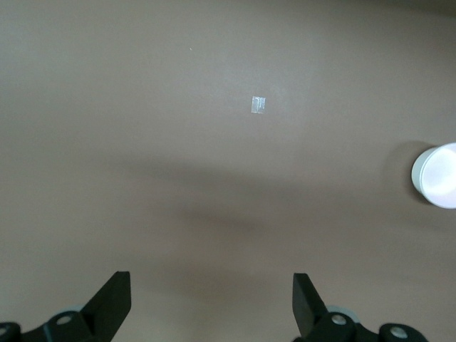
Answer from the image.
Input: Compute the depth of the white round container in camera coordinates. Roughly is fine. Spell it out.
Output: Twenty-one inches
